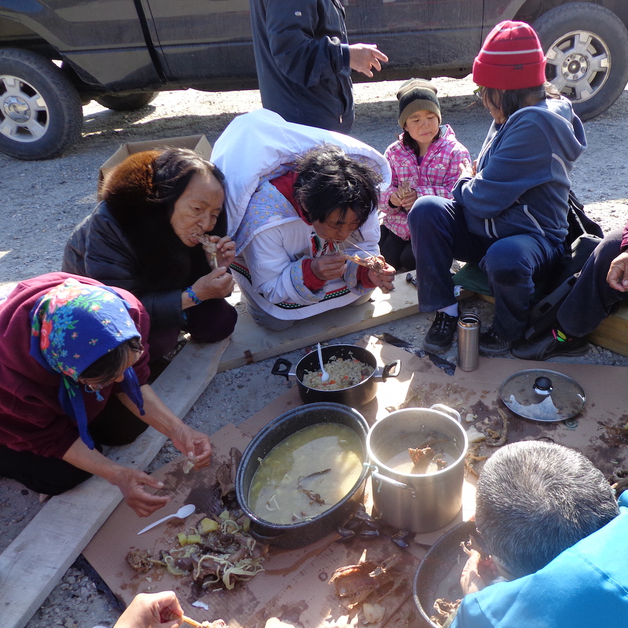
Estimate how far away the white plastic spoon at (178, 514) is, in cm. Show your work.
Edges: (140, 534), (194, 505)
True size parallel to the image plane ≈ 24.3 cm
Apparent size = √((194 - 140)² + (534 - 505)²) = 61 px
Focal length ≈ 550 px
Depth = focal length × true size / apparent size = 550 × 24.3 / 61 = 219.1 cm
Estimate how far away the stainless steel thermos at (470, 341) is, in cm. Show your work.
Edges: (469, 312), (468, 371)
True size parallel to the image plane ≈ 29.7 cm
Apparent size = √((469 - 468)² + (371 - 312)²) = 59 px
Depth = focal length × true size / apparent size = 550 × 29.7 / 59 = 276.9 cm
